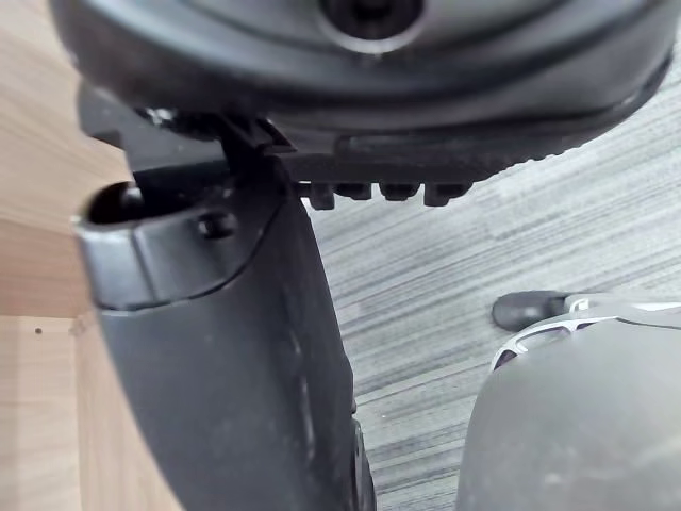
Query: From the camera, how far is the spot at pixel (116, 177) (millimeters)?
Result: Approximately 460 millimetres
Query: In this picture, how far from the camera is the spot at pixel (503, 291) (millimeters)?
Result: Approximately 554 millimetres
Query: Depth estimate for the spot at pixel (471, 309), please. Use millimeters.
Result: Approximately 566 millimetres
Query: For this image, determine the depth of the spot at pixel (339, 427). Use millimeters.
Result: Approximately 81 millimetres
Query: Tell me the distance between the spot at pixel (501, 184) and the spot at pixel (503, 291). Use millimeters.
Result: Approximately 195 millimetres
